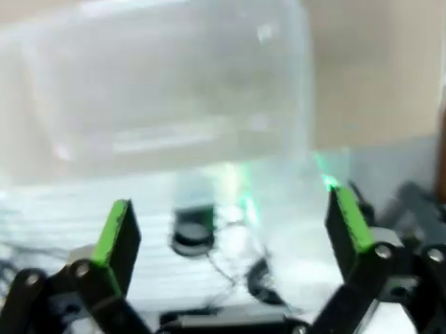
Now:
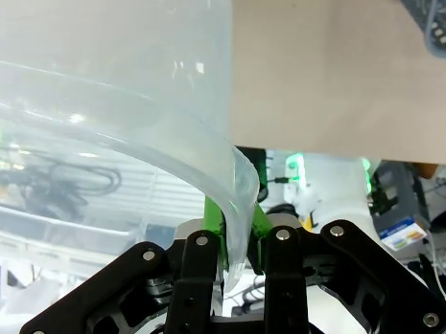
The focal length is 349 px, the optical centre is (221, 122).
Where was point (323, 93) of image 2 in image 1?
[201, 85]
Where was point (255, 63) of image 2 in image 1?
[116, 72]
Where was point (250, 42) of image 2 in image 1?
[103, 51]
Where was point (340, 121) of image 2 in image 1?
[238, 114]
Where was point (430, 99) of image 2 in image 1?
[336, 54]
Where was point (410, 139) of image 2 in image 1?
[340, 115]
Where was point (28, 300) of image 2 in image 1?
out of view
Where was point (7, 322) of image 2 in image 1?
out of view
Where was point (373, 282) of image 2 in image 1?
on the gripper
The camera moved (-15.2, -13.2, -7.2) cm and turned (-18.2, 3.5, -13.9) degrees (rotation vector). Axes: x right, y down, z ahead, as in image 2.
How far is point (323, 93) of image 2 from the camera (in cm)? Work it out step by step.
Same point in image 1: (201, 85)
Lens distortion: small
Corrected for the turn = (201, 85) rotated by (18.2, -3.5, 13.9) degrees = (201, -42)
Parallax in y = -42 − 93 = -135 px
Pixels from centre = -42 − 122 = -164 px
Depth = (focal length × move down − pixels from centre × move ahead) / parallax = (349 × (-13.2) − (-164) × (-7.2)) / (-135) = (-4606.8 − 1180.8) / (-135) = -5787.6 / (-135) = 42.9 cm
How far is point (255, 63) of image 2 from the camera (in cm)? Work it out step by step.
Same point in image 1: (116, 72)
Lens distortion: small
Corrected for the turn = (116, 72) rotated by (18.2, -3.5, 13.9) degrees = (110, -84)
Parallax in y = -84 − 63 = -147 px
Pixels from centre = -84 − 122 = -206 px
Depth = (focal length × move down − pixels from centre × move ahead) / parallax = (349 × (-13.2) − (-206) × (-7.2)) / (-147) = (-4606.8 − 1483.2) / (-147) = -6090 / (-147) = 41.4 cm
